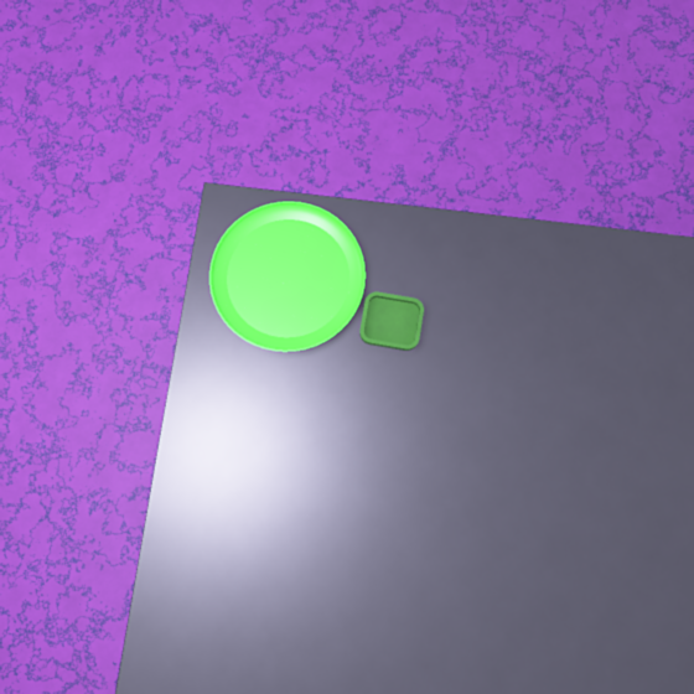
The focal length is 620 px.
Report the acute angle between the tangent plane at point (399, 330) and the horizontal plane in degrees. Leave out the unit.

0

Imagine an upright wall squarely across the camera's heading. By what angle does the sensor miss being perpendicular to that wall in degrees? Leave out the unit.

10

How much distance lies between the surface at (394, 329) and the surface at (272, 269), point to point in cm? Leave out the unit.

24.8

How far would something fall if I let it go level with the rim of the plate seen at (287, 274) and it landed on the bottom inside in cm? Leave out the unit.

1.5

